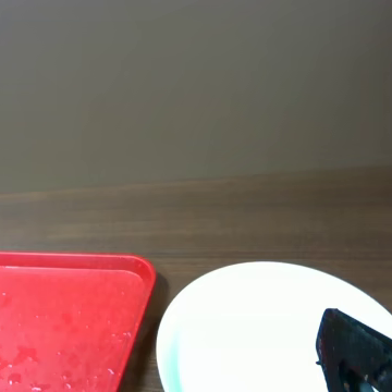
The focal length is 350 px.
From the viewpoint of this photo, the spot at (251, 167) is 628 millimetres away.
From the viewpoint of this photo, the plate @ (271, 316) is 328 millimetres away.
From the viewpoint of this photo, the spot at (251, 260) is 415 millimetres away.
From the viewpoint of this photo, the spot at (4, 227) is 545 millimetres away.
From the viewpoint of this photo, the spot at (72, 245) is 475 millimetres away.
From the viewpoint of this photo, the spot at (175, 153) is 623 millimetres away.
